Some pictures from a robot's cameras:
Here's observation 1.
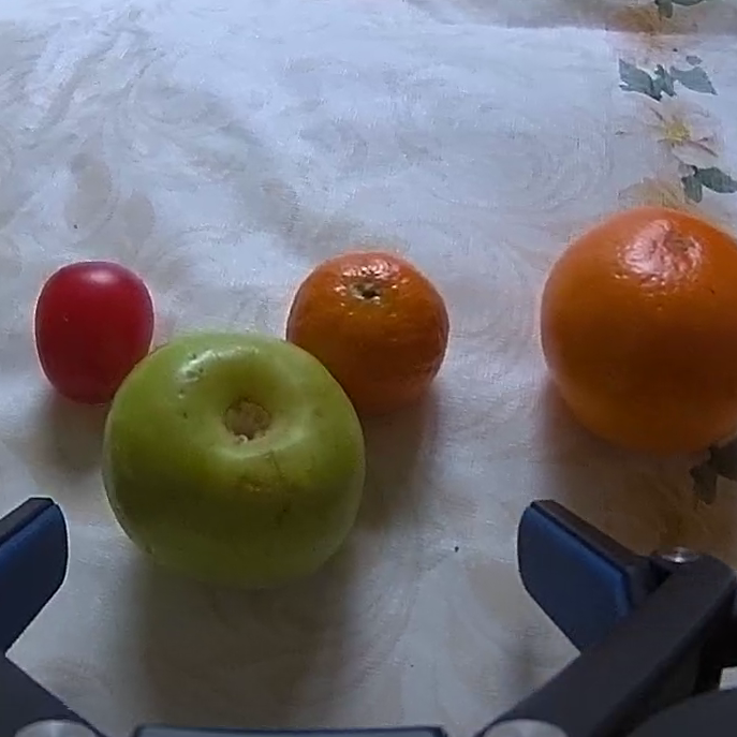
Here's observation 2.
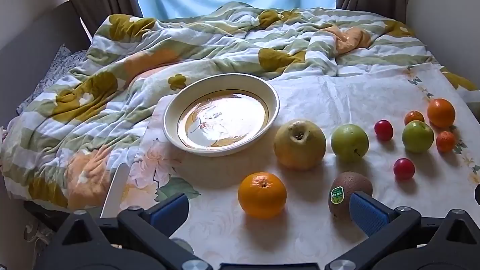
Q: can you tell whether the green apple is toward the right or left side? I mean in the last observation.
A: right
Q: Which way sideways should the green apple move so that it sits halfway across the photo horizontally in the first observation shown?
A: right
